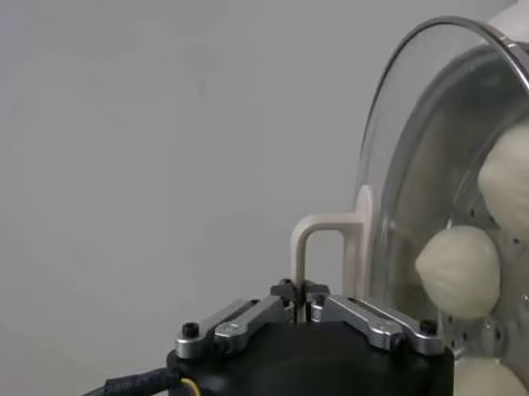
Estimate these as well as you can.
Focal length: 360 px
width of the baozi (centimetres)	6.0
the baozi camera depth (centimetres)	27.6
